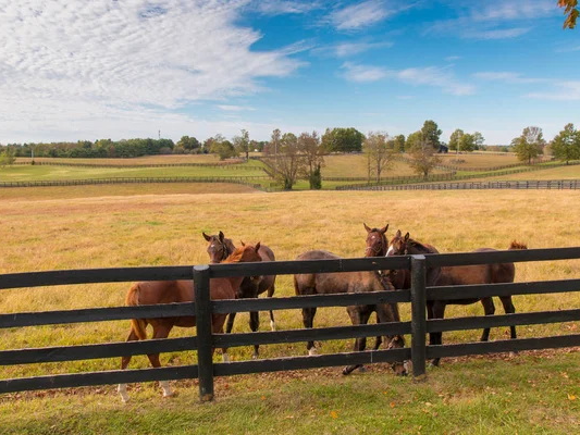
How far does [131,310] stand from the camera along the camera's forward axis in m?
4.31

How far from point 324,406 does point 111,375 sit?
2320 millimetres

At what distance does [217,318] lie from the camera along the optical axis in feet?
16.9

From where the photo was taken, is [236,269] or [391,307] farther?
[391,307]

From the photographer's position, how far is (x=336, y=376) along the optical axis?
5332mm

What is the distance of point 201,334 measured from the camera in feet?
14.4

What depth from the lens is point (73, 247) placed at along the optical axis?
56.5 feet

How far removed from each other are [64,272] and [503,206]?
29698 millimetres

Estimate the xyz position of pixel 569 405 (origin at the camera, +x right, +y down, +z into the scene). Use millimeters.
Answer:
(2931, 1967, 4151)

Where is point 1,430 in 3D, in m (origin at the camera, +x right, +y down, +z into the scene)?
(-2.81, 2.08, 3.98)

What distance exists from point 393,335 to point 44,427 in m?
3.85

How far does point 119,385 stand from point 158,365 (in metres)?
0.48

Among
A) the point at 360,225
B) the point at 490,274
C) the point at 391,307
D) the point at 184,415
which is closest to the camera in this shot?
the point at 184,415

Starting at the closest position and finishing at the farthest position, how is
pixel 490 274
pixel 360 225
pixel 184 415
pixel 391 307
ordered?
pixel 184 415
pixel 391 307
pixel 490 274
pixel 360 225

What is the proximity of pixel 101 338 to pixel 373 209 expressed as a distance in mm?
23333

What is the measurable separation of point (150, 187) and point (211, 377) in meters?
73.2

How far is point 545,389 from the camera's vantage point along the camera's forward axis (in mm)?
4461

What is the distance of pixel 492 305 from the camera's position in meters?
6.74

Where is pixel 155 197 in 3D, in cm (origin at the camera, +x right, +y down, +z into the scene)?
(-1612, -240, 4841)

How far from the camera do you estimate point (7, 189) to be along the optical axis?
228ft

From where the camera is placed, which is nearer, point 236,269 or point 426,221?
point 236,269

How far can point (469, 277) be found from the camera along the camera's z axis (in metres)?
6.56

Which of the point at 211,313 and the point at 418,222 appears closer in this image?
the point at 211,313
